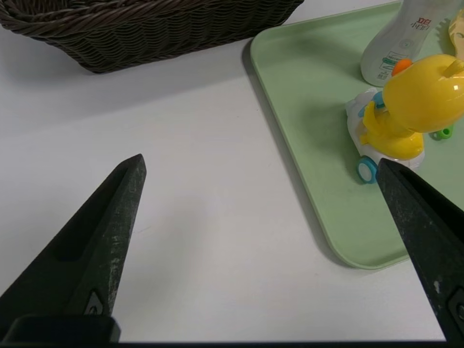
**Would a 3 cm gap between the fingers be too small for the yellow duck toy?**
yes

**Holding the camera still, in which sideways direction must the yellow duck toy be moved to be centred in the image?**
left

